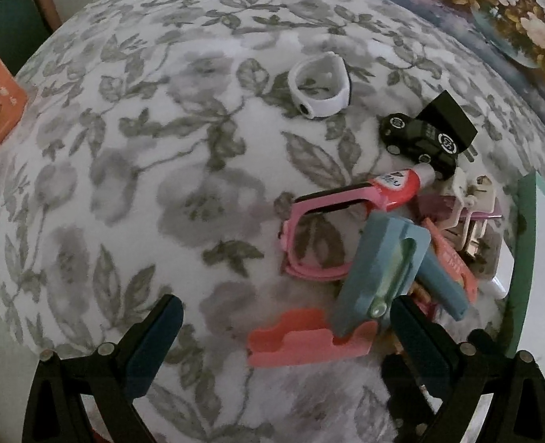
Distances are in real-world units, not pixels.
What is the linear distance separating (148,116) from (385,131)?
0.610 feet

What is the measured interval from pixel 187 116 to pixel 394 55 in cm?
22.4

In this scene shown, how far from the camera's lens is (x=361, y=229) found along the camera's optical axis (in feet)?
0.501

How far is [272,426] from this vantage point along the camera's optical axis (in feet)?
0.386

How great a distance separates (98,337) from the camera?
0.126 metres

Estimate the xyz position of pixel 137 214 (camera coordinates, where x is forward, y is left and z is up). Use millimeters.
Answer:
(148, 92, 5)

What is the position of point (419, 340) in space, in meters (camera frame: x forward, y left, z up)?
(0.073, -0.055, -0.045)

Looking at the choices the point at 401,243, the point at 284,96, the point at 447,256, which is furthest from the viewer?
the point at 284,96

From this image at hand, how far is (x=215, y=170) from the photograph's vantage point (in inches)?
6.22

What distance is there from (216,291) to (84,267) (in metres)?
0.103

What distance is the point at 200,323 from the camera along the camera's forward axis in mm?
134

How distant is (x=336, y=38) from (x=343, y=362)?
27.8cm

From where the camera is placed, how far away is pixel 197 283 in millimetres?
140

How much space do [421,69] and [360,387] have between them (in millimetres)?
311

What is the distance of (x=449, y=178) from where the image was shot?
16.1 centimetres

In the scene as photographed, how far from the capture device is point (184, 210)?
0.494 feet

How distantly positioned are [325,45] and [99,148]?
22.6 centimetres

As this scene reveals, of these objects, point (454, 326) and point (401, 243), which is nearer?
point (401, 243)

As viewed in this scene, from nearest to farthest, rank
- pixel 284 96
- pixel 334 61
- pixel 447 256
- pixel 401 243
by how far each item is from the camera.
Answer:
pixel 401 243 < pixel 447 256 < pixel 334 61 < pixel 284 96

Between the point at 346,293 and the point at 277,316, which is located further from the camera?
the point at 277,316

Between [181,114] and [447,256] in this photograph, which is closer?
[447,256]

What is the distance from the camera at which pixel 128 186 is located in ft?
0.501

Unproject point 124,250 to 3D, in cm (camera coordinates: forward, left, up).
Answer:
(14.2, 10.0, -1.9)
